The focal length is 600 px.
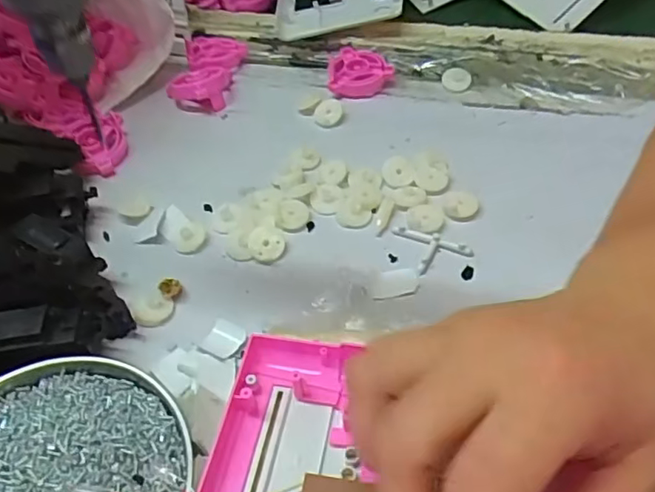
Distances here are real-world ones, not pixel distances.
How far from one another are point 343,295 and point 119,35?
0.319m

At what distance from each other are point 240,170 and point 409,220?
0.453 ft

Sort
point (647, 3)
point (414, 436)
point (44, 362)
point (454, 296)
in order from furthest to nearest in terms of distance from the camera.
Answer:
point (647, 3)
point (454, 296)
point (44, 362)
point (414, 436)

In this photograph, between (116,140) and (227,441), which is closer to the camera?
(227,441)

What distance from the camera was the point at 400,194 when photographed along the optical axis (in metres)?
0.412

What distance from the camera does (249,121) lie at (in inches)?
18.94

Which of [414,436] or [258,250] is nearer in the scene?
[414,436]

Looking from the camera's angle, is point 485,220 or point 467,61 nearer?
point 485,220

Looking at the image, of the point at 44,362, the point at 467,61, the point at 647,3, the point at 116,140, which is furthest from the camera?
the point at 647,3

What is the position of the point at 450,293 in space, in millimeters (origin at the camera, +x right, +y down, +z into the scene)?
(72, 28, 351)

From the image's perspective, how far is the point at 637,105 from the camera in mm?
457

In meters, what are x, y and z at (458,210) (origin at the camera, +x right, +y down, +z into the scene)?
(0.086, -0.024, 0.392)

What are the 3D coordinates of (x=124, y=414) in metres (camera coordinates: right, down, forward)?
(-0.098, 0.081, 0.288)

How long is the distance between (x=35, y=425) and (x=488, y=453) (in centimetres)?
22.5

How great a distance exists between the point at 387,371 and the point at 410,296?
6.24 inches

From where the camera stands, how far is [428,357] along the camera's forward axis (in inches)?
7.68

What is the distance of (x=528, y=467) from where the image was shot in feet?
0.526

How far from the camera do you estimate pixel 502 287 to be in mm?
355

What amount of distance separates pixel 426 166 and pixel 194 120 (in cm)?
19.9

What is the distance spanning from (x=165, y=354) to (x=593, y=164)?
31.1cm

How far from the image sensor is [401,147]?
0.452m

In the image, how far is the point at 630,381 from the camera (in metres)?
0.170

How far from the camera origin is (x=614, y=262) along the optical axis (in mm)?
238
